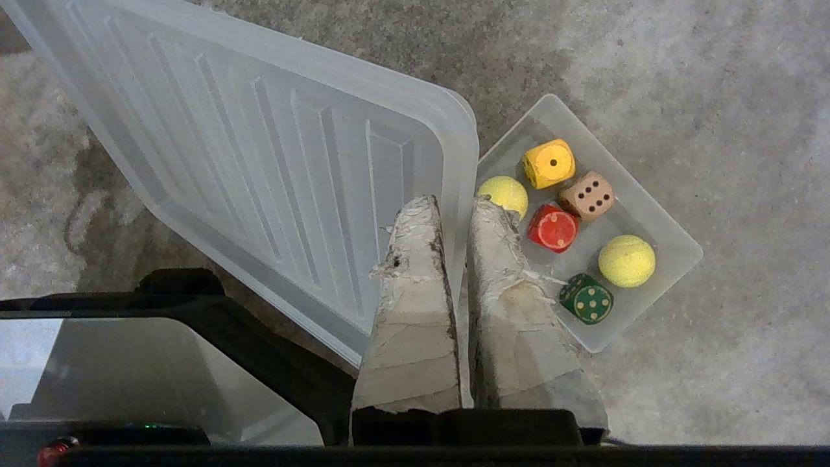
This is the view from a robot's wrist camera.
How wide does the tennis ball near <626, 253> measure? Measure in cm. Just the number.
6.5
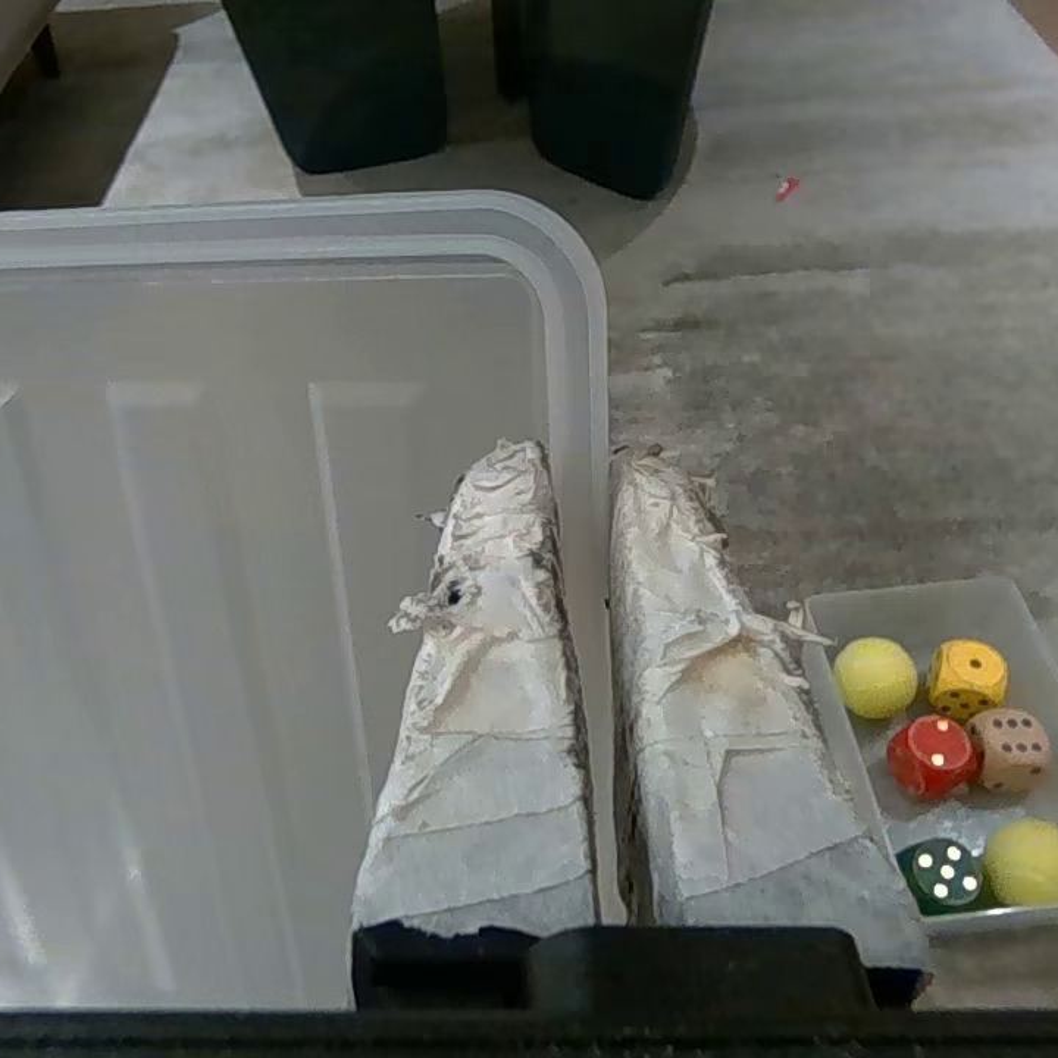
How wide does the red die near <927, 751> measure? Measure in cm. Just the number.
6.5
